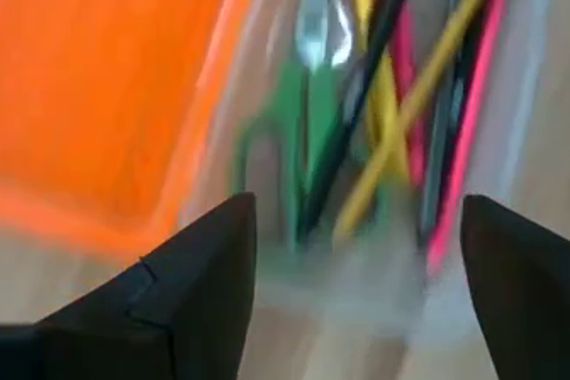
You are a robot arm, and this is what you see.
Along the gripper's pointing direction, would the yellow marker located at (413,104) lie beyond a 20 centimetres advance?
no
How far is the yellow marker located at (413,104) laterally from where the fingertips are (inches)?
1.4 inches right.
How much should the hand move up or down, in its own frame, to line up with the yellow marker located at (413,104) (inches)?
1.0 inches down.
